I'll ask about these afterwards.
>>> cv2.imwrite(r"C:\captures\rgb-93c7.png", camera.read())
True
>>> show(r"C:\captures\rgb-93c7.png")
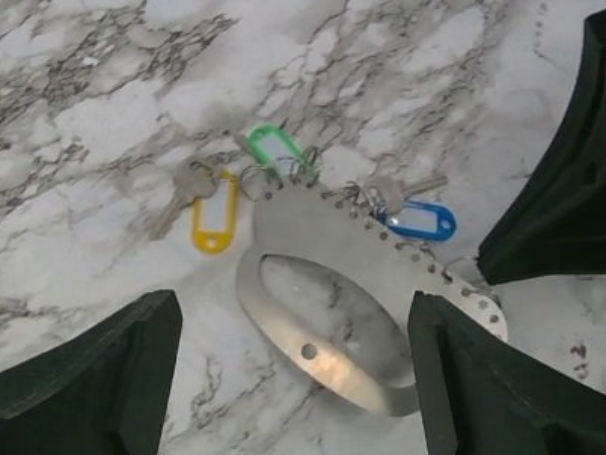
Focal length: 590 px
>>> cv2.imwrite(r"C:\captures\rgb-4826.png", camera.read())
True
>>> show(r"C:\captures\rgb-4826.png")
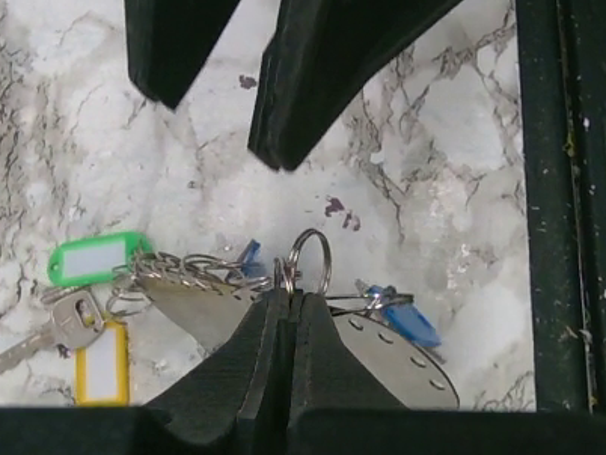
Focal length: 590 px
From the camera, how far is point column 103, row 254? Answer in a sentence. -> I'd say 0.265 m.
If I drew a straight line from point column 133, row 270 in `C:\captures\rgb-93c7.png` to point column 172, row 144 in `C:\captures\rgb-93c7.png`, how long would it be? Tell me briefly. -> Around 0.076 m, point to point.
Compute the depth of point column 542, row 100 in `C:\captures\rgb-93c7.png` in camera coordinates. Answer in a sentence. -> That's 0.379 m.
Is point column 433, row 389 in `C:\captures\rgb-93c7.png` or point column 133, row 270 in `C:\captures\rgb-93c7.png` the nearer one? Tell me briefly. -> Looks like point column 433, row 389 in `C:\captures\rgb-93c7.png`.
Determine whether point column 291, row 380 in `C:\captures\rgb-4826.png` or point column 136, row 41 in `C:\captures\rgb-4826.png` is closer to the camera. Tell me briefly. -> Point column 291, row 380 in `C:\captures\rgb-4826.png`, I think.
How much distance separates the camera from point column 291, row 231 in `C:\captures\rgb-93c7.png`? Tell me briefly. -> Depth: 0.322 m.
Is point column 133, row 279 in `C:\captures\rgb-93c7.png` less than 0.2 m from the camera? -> no
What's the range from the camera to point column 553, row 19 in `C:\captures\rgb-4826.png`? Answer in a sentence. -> The depth is 0.319 m.
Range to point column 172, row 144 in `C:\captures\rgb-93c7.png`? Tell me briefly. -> Roughly 0.339 m.
